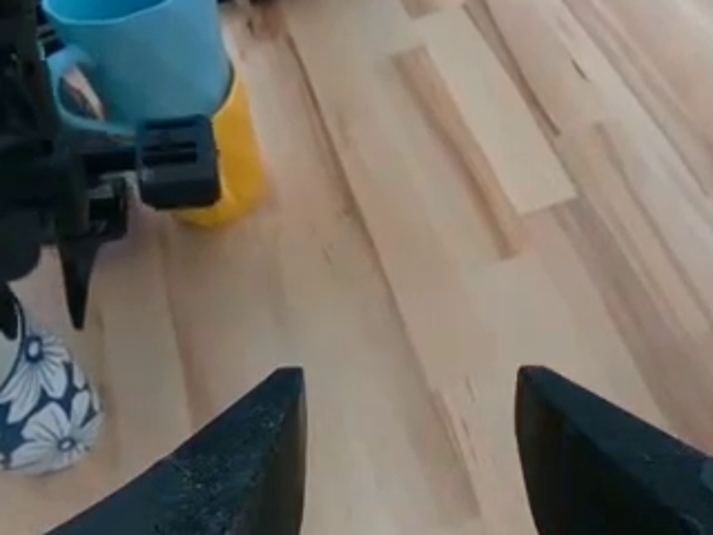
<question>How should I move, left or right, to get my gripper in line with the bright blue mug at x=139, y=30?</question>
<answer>left</answer>
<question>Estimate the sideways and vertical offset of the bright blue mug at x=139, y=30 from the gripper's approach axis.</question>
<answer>left 0.116 meters / up 0.041 meters</answer>
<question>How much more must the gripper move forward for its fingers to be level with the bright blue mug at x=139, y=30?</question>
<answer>0.286 meters</answer>
